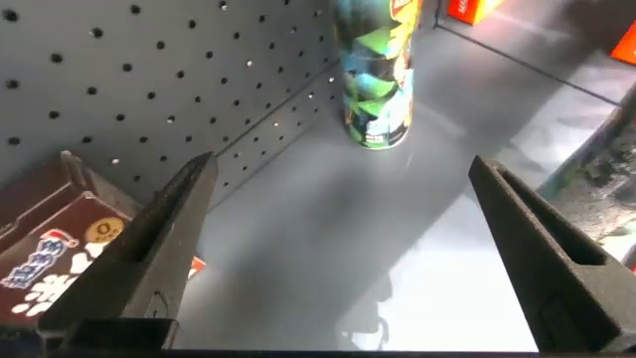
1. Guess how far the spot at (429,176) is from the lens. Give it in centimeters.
30.4 centimeters
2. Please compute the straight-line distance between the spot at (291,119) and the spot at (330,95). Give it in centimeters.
5.4 centimeters
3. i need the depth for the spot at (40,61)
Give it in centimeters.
17.0 centimeters
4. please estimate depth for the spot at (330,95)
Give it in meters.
0.352 meters
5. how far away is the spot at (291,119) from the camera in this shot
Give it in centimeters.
33.2 centimeters
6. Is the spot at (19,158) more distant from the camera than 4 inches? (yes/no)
yes
